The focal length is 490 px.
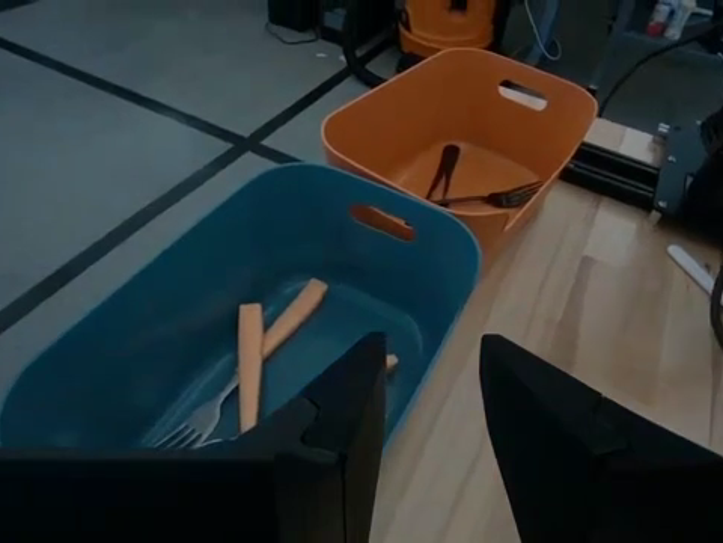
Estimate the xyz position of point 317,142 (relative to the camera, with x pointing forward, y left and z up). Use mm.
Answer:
(2102, 184, 548)

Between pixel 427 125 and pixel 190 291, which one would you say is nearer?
pixel 190 291

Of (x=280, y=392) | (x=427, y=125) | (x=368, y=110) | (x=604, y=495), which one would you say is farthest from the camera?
(x=427, y=125)

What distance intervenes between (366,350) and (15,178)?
7.199 feet

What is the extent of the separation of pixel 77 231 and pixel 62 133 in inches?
24.74

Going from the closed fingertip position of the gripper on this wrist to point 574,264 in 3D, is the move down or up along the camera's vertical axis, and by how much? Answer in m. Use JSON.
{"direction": "up", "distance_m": 0.027}

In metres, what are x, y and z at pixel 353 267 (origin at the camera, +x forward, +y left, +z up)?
(0.437, 0.006, 0.003)

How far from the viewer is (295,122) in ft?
7.217

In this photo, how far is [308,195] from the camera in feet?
1.292

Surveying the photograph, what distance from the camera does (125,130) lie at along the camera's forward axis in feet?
6.908

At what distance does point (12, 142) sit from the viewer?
2009mm

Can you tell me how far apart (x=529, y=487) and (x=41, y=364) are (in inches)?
10.61

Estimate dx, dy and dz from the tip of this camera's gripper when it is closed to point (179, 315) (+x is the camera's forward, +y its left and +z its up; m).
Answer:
(0.231, 0.140, -0.010)

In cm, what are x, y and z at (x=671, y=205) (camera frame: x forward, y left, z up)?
(52.7, -35.2, 7.5)

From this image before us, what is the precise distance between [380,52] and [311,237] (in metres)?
2.551

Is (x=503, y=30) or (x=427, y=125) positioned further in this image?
(x=503, y=30)

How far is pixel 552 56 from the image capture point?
2579 mm

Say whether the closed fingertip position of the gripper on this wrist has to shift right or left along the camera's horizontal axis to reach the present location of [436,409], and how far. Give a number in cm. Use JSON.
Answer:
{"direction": "right", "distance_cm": 4.1}

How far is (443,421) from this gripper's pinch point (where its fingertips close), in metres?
0.286

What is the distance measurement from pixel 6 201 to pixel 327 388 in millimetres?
2108

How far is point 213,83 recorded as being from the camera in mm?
2405

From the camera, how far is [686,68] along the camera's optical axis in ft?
8.449

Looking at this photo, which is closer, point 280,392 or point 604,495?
point 604,495

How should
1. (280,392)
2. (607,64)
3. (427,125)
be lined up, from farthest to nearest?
(607,64)
(427,125)
(280,392)

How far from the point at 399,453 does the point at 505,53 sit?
2601mm

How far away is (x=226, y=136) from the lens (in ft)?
6.913

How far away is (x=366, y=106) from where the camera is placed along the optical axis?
1.556 ft
